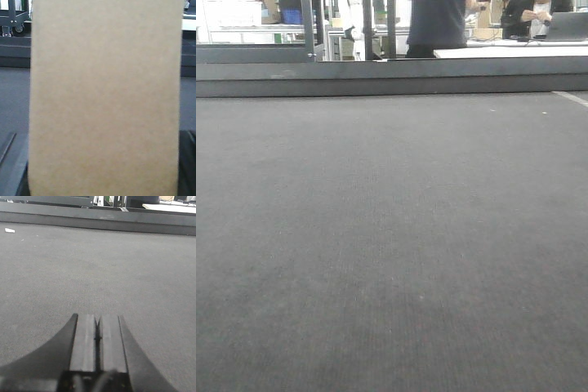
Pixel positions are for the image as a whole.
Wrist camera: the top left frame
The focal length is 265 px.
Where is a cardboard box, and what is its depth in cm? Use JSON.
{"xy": [104, 64], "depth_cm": 8.8}
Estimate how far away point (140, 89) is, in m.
0.088
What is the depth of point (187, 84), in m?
0.859
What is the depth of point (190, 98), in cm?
76.4
